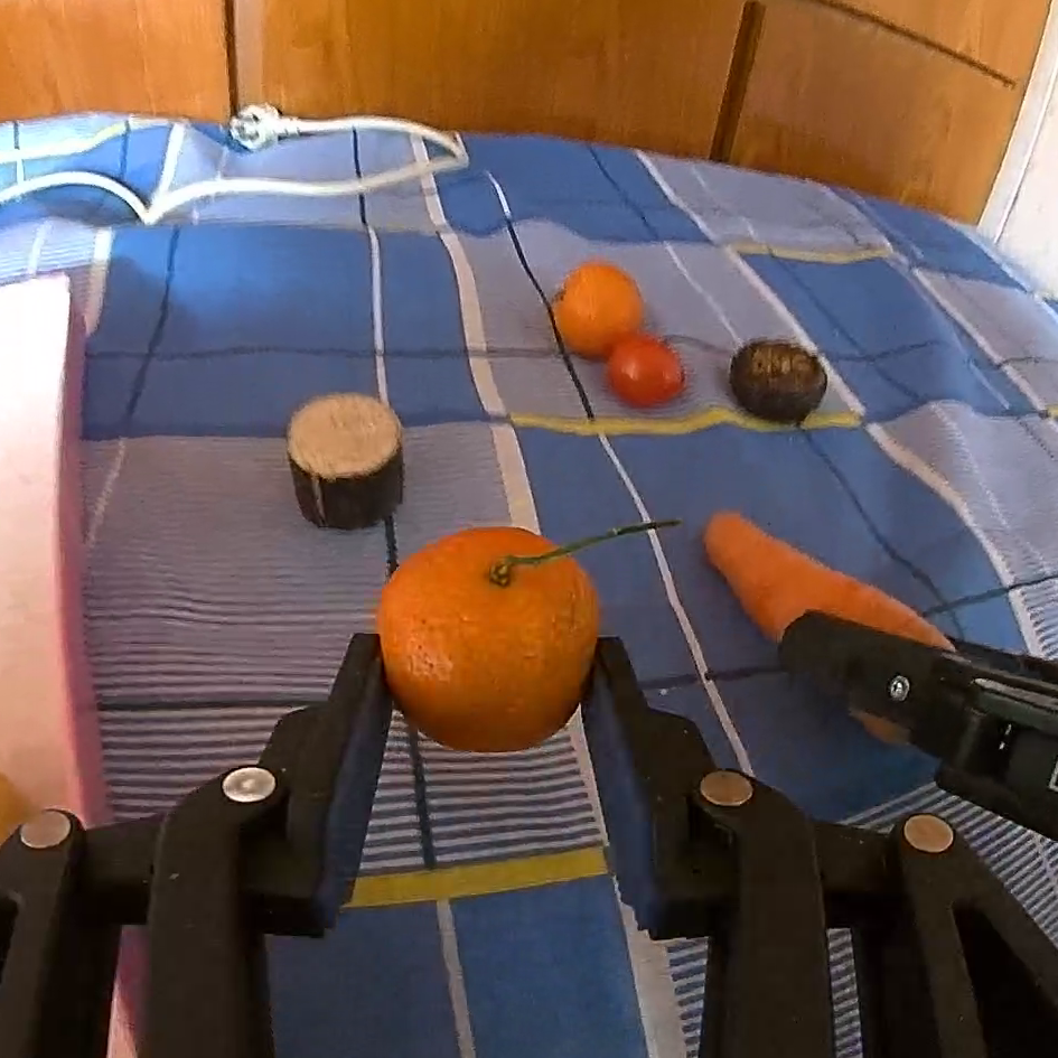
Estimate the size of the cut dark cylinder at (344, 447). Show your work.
Real span ≈ 4.1 cm
Opposite edges: (341, 394), (349, 528)
Apparent span = sqrt((349 - 341)^2 + (528 - 394)^2) = 134 px
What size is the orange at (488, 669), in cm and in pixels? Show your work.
Real span ≈ 3.7 cm
Opposite edges: (488, 527), (488, 750)
Apparent span = 750 - 527 = 223 px
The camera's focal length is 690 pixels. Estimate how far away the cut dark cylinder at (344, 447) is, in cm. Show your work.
Distance = focal length * real span / apparent span = 690 * 4.1 / 134 = 21.1 cm
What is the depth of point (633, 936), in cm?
12.2
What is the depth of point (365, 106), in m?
0.448
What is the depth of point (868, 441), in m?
0.263
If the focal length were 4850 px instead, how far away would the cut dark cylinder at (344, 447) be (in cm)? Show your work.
Distance = focal length * real span / apparent span = 4850 * 4.1 / 134 = 148.4 cm
